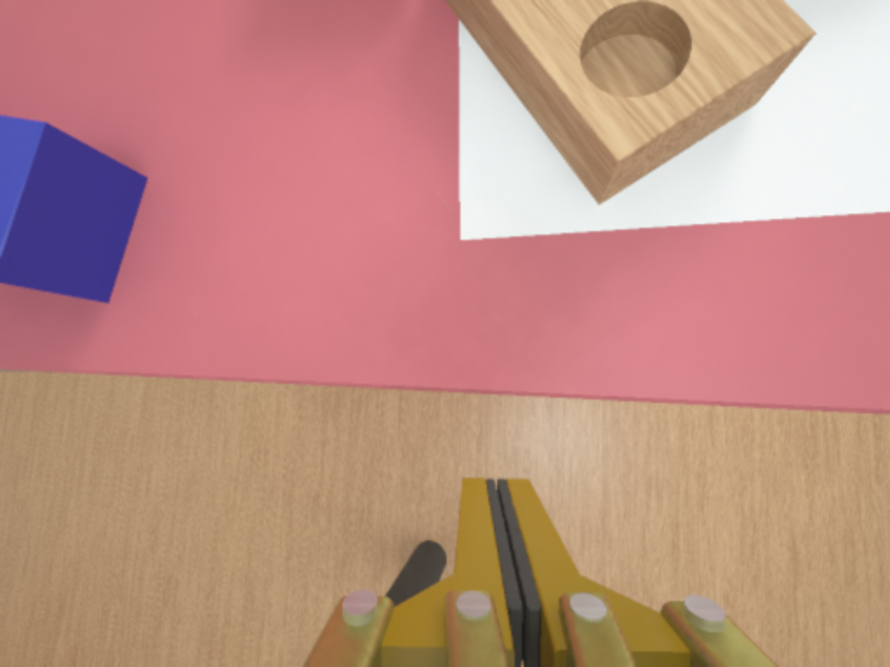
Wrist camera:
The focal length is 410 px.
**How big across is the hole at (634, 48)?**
Approx. 1.6 in

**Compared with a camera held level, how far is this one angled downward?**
Approx. 77 deg

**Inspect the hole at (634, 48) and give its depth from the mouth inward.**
Approx. 0.6 in

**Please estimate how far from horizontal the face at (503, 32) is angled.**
Approx. 89 deg

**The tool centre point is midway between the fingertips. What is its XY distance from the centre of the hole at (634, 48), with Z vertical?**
Approx. 6.5 in

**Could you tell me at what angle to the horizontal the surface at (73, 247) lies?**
Approx. 90 deg

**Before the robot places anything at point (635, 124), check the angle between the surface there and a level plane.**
Approx. 0 deg

